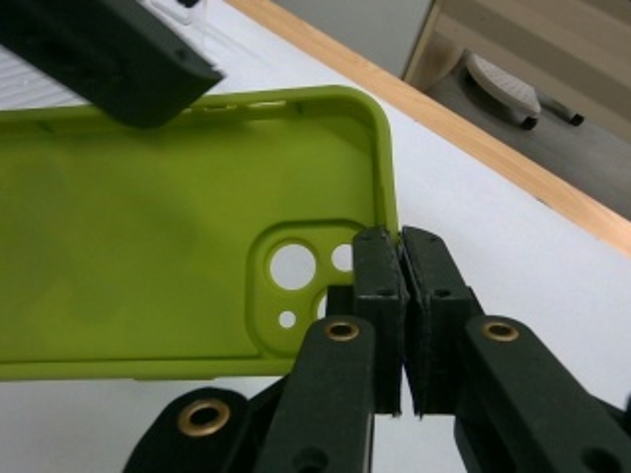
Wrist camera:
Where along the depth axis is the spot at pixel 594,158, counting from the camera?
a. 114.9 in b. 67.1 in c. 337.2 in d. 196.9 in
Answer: b
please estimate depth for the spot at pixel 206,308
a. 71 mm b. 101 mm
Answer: b
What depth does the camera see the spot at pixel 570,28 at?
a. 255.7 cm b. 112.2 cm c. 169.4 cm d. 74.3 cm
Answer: b
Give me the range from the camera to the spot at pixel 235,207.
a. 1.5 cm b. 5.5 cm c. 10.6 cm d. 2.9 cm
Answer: c
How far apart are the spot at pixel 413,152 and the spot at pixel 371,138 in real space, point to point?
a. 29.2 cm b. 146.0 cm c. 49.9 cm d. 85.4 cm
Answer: a
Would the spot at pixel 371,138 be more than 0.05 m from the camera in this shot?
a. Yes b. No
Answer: a
